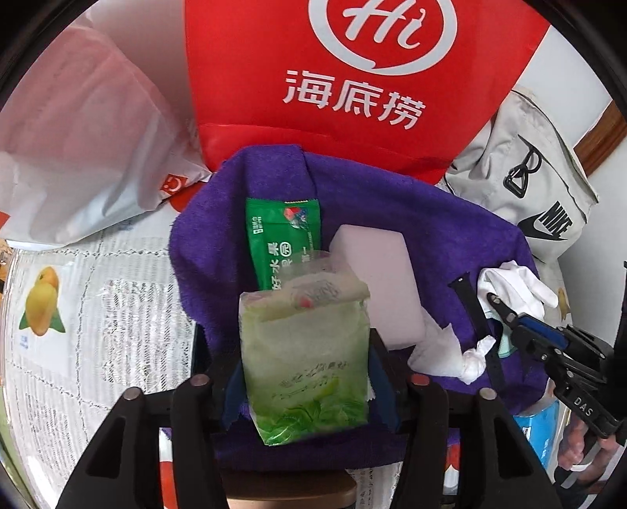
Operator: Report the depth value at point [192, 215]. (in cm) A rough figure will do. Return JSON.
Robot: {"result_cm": 13}
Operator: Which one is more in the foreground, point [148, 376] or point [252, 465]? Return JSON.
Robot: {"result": "point [252, 465]"}
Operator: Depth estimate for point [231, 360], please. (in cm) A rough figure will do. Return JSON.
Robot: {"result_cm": 9}
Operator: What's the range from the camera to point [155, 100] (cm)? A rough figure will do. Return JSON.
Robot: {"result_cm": 11}
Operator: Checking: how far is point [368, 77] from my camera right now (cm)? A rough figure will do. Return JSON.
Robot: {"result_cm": 11}
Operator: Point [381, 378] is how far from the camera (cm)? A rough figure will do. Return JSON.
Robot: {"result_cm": 8}
